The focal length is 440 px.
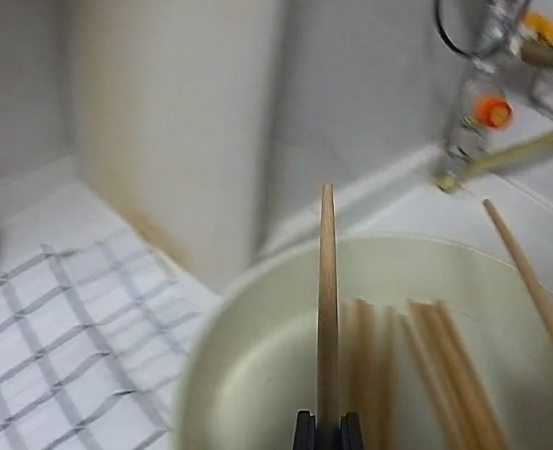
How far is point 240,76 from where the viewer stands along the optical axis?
0.24 m

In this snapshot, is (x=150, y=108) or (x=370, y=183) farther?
(x=370, y=183)

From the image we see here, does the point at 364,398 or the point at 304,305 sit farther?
the point at 304,305

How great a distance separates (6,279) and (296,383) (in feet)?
0.83

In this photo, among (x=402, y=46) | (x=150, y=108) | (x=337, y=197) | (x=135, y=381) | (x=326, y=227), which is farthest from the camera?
(x=337, y=197)

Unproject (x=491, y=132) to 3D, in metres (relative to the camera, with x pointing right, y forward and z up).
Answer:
(0.248, 0.468, 0.120)

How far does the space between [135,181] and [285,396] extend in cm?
22.3

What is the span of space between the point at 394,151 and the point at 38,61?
37.6cm

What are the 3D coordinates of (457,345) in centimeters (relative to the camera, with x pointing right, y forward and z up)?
(13.1, 28.7, -8.4)

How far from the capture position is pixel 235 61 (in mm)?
235

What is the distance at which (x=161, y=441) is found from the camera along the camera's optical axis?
24.3 cm

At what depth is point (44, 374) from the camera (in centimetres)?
27.7

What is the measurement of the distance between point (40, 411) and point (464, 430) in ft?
0.95

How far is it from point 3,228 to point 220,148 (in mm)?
295

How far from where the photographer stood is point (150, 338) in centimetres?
31.0

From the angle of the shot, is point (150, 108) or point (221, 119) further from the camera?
point (150, 108)

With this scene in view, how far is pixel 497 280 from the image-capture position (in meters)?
0.29

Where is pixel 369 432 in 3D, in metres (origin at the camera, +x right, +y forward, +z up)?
(0.055, 0.235, -0.123)

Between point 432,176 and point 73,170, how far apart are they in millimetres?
419

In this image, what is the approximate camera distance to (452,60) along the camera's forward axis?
41.9 cm

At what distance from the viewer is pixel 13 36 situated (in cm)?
33.6

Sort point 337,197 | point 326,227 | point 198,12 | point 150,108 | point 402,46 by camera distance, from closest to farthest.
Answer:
point 326,227
point 198,12
point 150,108
point 402,46
point 337,197

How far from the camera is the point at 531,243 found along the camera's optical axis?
0.44m
